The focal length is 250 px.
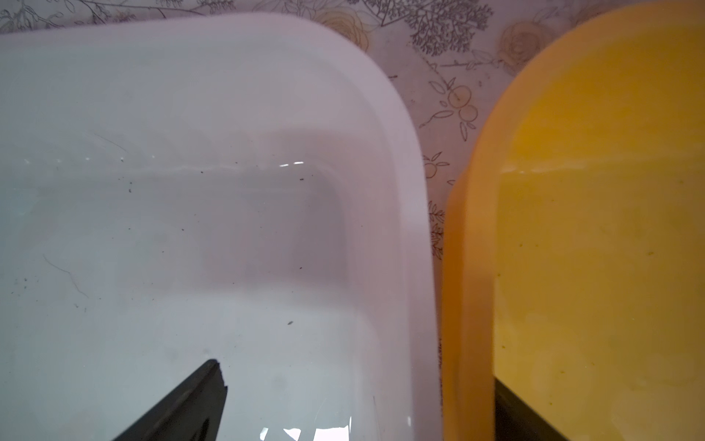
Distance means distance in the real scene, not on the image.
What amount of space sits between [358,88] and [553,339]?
0.145 meters

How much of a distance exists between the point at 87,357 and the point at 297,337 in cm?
13.1

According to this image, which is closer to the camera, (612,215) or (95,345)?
(612,215)

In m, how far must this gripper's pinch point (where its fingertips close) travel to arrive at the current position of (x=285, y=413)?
0.070

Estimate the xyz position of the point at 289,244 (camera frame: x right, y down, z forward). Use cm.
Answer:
(-3.0, 0.9, 13.8)

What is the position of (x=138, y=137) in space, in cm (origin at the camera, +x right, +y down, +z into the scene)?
(-10.6, -4.4, 12.8)

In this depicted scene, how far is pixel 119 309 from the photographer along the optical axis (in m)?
0.146

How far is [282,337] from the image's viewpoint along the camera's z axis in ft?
0.451

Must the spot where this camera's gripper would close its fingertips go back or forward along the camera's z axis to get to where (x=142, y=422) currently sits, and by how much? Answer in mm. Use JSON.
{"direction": "back", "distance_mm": 31}

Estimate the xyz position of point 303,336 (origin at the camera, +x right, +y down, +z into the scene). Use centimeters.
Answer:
(-2.2, 5.6, 13.6)

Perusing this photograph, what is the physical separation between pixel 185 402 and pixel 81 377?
140 millimetres

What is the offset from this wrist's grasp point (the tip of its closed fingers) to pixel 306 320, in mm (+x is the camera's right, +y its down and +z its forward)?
(-21, -3, 41)

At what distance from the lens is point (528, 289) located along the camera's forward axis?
0.124 metres

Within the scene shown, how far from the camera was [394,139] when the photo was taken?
0.222 ft

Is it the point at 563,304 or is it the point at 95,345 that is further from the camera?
the point at 95,345

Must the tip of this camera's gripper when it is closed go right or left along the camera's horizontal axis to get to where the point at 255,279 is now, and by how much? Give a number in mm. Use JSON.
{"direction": "left", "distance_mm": 50}

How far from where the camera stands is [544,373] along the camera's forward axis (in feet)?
0.404

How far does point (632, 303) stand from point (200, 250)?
8.90 inches

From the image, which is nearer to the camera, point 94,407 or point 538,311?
point 538,311

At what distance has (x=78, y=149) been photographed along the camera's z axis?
0.459 ft

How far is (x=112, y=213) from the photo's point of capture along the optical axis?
147 millimetres

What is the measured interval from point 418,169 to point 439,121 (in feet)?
0.276

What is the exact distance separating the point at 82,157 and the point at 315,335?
0.167m

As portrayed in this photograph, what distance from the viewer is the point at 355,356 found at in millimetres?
134

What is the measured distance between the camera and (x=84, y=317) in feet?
0.486
